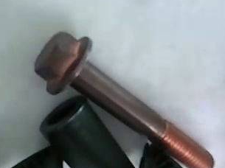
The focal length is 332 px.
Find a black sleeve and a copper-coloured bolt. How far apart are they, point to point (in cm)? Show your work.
Black sleeve: at (90, 150), depth: about 10.7 cm
Copper-coloured bolt: at (124, 103), depth: about 11.1 cm
Difference in the image plane: about 1.9 cm
Depth difference = 11.1 - 10.7 = 0.4 cm
Distance = sqrt(difference in the image plane^2 + depth difference^2) = sqrt(1.9^2 + 0.4^2) = 1.9 cm
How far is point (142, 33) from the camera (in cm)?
11.3
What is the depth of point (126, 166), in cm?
11.3
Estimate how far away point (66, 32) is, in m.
0.11
